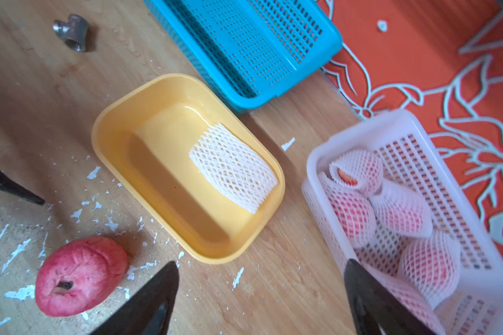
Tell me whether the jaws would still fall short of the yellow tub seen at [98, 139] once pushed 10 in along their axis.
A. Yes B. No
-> B. No
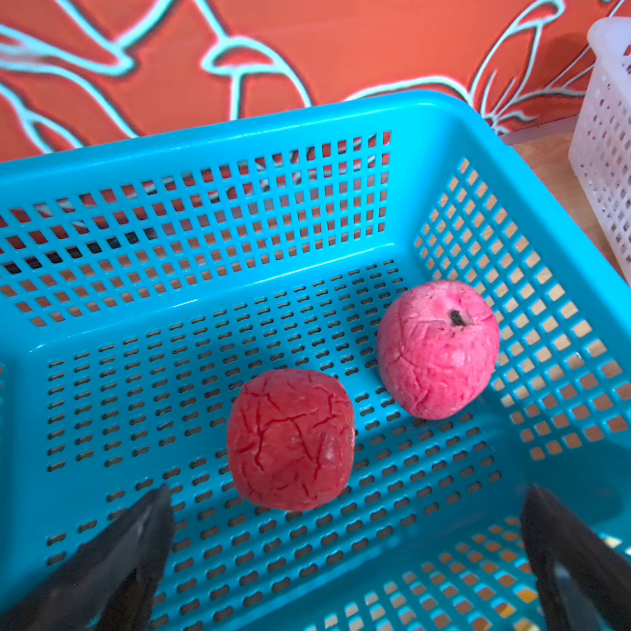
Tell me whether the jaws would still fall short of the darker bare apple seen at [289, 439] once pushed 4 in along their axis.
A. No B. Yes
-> A. No
